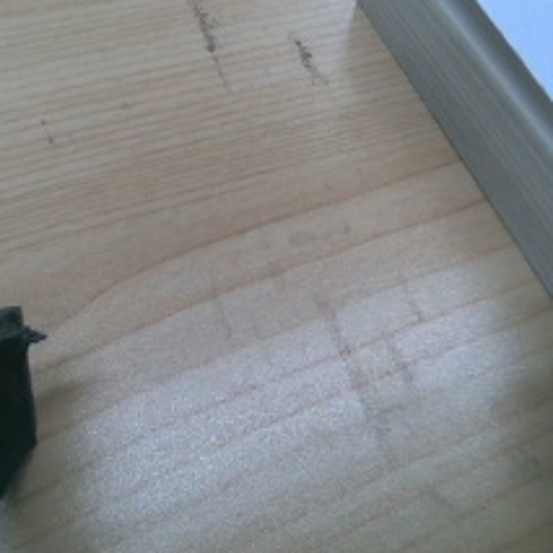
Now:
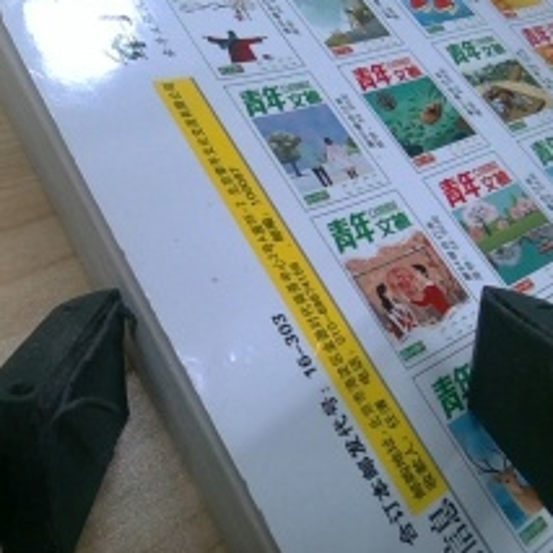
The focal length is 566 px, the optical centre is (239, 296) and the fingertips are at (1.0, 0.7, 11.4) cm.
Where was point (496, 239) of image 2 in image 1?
out of view
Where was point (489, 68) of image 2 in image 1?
out of view
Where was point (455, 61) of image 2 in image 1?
out of view
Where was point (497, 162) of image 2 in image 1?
out of view
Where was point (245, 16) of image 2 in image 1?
out of view
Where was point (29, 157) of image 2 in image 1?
[432, 105]
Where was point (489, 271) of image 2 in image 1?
out of view
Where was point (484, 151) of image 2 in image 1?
out of view
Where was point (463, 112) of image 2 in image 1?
out of view
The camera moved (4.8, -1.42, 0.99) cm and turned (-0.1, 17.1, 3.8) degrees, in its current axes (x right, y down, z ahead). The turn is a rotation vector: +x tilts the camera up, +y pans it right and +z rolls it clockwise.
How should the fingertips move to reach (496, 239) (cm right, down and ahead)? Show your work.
Same point in image 1: out of view, so can't triangulate
Depth ≈ 12.5 cm
Right of the camera = (x - centre x) · depth / focal length = (496 - 239) · 12.5 / 566 = 5.7 cm
Down from the camera = (y - centre y) · depth / focal length = (239 - 296) · 12.5 / 566 = -1.3 cm
Offset = (right, down, depth) - fingertips = (5.7, -1.3, 12.5) - (1.0, 0.7, 11.4) = (4.7, -2.0, 1.1) cm
Would the fingertips close on that exact spot? no
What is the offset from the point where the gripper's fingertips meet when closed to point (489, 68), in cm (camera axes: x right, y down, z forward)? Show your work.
Same point in image 1: out of view, so can't triangulate
Depth ≈ 15.5 cm
Right of the camera = (x - centre x) · depth / focal length = (489 - 239) · 15.5 / 566 = 6.8 cm
Down from the camera = (y - centre y) · depth / focal length = (68 - 296) · 15.5 / 566 = -6.2 cm
Offset = (right, down, depth) - fingertips = (6.8, -6.2, 15.5) - (1.0, 0.7, 11.4) = (5.8, -6.9, 4.1) cm
Would the fingertips close on that exact spot? no
